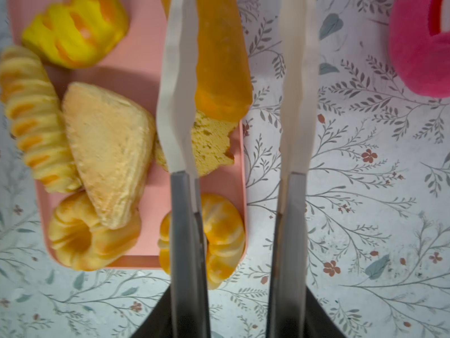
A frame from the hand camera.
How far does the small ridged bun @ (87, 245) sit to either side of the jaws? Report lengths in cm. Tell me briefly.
16.3cm left, roughly.
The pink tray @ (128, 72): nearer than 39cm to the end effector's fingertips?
yes
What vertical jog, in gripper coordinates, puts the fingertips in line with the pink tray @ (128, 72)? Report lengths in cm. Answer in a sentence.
Move 7.8cm up.
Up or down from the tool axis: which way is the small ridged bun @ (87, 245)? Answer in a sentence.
It's down.
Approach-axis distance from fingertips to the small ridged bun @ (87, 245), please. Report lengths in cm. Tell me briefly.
8.6cm more.
